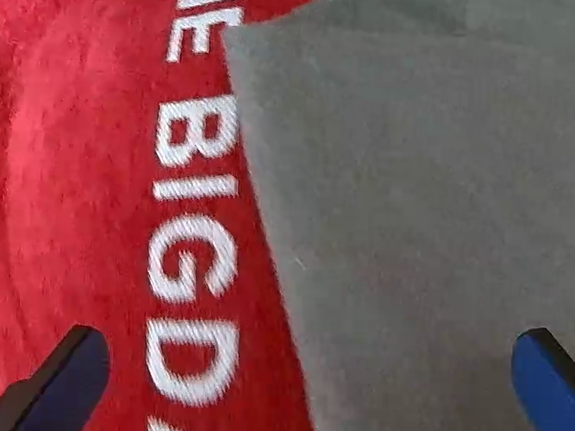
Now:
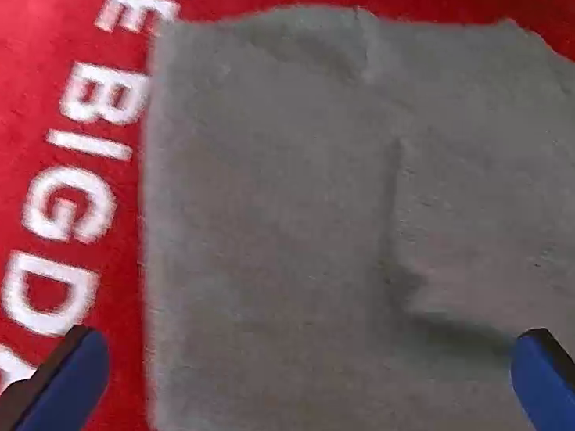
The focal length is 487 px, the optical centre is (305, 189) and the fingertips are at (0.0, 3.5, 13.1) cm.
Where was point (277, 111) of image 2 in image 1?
[384, 89]
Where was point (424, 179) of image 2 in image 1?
[558, 116]
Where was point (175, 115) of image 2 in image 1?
[270, 129]
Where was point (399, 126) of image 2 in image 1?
[524, 64]
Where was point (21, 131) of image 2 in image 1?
[119, 195]
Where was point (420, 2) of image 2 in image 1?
out of view
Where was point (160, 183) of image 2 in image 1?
[274, 209]
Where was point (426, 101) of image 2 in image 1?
[542, 26]
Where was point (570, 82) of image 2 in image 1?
out of view
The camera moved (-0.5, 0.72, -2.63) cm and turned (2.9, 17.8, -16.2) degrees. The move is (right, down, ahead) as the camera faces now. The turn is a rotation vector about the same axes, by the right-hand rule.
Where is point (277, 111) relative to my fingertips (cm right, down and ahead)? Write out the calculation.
Match in image 1: (384, 89)
Lens distortion: too large to triangulate
Depth by eye ~ 18.9 cm
Right of the camera = (x - centre x) * depth / focal length = (277 - 305) * 18.9 / 487 = -1.1 cm
Down from the camera = (y - centre y) * depth / focal length = (111 - 189) * 18.9 / 487 = -3.0 cm
Offset = (right, down, depth) - fingertips = (-1.1, -3.0, 18.9) - (0.0, 3.5, 13.1) = (-1.1, -6.5, 5.8) cm
Would closing now pinch that exact spot? no
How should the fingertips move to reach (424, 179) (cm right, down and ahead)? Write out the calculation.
Match in image 1: (558, 116)
Lens distortion: too large to triangulate
Depth by eye ~ 19.4 cm
Right of the camera = (x - centre x) * depth / focal length = (424 - 305) * 19.4 / 487 = 4.7 cm
Down from the camera = (y - centre y) * depth / focal length = (179 - 189) * 19.4 / 487 = -0.4 cm
Offset = (right, down, depth) - fingertips = (4.7, -0.4, 19.4) - (0.0, 3.5, 13.1) = (4.7, -3.9, 6.3) cm
Would closing now pinch that exact spot? no
